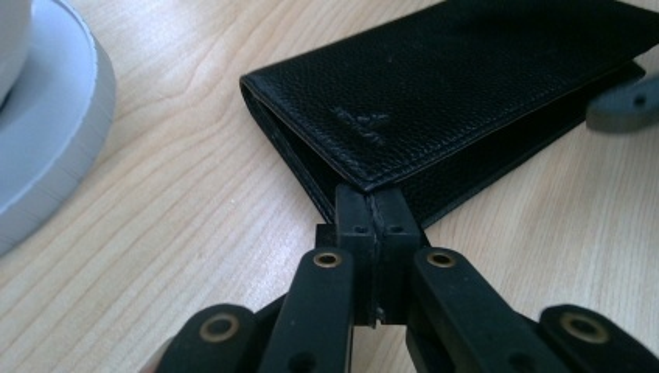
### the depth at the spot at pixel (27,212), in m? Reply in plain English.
The estimated depth of the spot at pixel (27,212) from the camera is 0.119 meters.

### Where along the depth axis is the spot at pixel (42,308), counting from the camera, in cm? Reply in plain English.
The distance between the lens and the spot at pixel (42,308) is 11.2 centimeters.

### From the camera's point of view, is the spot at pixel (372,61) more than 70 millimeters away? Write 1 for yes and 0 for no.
1

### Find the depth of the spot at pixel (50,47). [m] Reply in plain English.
In this image, the depth of the spot at pixel (50,47) is roughly 0.147 meters.

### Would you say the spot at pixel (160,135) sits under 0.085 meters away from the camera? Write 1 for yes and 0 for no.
0

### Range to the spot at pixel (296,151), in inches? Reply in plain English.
The camera sees the spot at pixel (296,151) at a depth of 4.8 inches.

